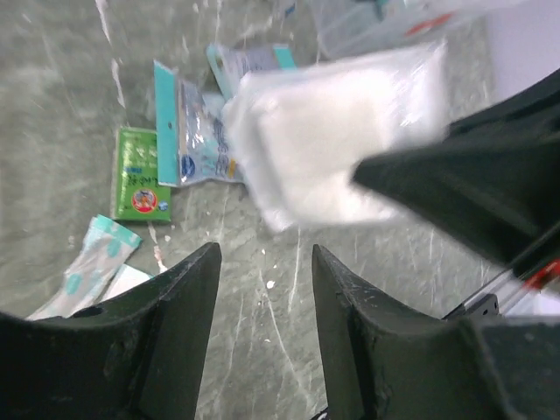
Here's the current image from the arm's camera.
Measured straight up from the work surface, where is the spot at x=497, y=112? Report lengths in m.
0.182 m
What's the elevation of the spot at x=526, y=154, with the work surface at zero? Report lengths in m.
0.194 m
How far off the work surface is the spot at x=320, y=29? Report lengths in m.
0.000 m
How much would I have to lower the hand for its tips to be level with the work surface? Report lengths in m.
0.121 m
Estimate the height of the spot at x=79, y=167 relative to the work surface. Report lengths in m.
0.000 m
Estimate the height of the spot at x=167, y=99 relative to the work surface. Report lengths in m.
0.019 m
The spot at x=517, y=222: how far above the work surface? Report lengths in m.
0.186 m
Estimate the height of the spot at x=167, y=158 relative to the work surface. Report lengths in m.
0.022 m
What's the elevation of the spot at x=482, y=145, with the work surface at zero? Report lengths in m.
0.182 m
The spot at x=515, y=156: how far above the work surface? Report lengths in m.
0.190 m
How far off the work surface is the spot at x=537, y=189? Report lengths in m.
0.193 m
